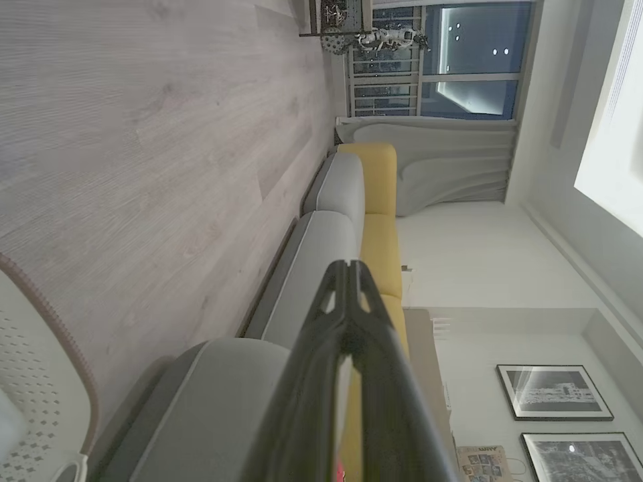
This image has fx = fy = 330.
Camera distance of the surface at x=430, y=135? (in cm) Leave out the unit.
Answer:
347.6
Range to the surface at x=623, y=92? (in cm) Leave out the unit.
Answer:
249.6
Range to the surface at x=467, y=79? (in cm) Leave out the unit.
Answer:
342.9
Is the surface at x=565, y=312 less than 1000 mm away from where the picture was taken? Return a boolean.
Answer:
False
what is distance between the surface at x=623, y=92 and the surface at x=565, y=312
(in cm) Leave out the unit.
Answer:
202.2
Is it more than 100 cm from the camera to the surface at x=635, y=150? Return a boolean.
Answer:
True
